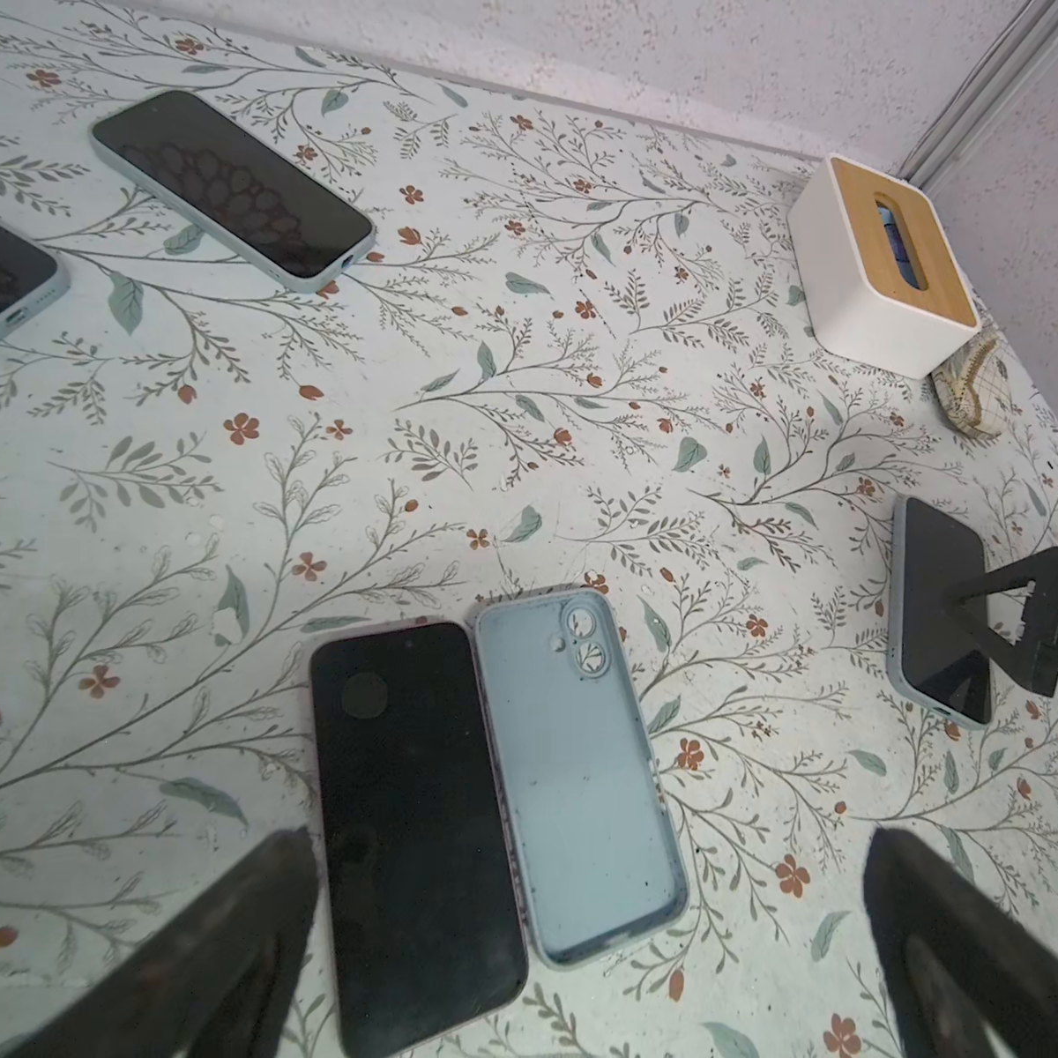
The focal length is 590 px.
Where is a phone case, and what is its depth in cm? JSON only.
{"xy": [602, 883], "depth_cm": 26.7}
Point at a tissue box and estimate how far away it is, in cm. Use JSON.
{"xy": [890, 306], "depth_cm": 46.5}
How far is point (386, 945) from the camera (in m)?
0.229
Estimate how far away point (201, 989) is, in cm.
6.7
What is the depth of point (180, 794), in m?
0.231
